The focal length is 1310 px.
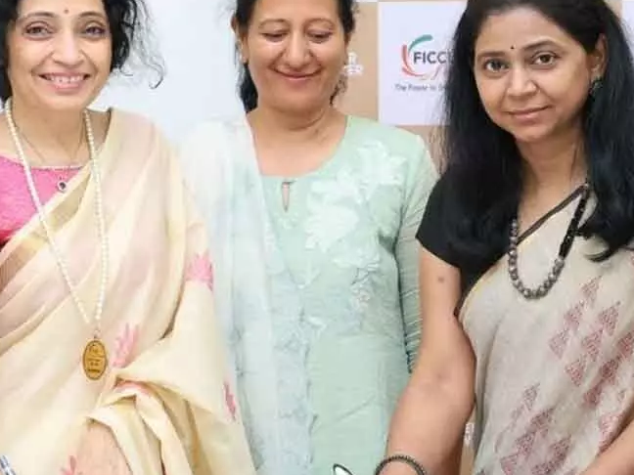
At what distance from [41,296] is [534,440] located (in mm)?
830

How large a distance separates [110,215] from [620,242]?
0.83 metres

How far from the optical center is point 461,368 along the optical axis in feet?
7.46

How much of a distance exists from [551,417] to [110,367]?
0.72m

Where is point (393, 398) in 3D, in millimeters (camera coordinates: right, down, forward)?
(143, 301, 2467)

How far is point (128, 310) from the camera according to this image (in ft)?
7.08

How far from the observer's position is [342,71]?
2.71 meters

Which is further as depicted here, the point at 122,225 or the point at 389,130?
the point at 389,130

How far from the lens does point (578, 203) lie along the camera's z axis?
214cm

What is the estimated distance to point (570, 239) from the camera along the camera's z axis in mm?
2122

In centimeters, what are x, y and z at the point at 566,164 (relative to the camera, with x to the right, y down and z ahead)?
(42, -12, 220)

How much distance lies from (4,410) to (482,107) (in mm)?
950

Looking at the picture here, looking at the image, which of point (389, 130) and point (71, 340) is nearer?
point (71, 340)

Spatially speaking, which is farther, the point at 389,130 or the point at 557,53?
the point at 389,130

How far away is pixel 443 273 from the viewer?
2281 millimetres

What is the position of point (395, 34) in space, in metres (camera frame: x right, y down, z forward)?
(0.21, -0.53, 3.43)

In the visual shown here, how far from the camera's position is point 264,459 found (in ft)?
7.98

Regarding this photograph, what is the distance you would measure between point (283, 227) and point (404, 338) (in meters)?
0.31

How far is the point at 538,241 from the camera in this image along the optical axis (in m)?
2.16

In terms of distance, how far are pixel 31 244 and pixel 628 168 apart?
3.15 ft

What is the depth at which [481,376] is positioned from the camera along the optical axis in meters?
2.23
